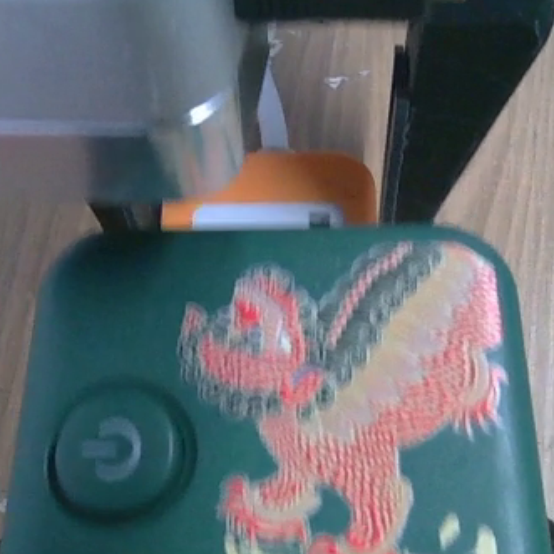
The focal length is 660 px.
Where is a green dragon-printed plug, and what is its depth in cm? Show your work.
Location: (277, 494)
Edge pixels: (14, 469), (538, 469)
Apparent size = 538 - 14 = 524 px
True size ≈ 5.5 cm
Distance from the camera = focal length · true size / apparent size = 660 · 5.5 / 524 = 6.9 cm
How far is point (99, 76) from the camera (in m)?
0.048
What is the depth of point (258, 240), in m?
0.076
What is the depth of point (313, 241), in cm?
7.6
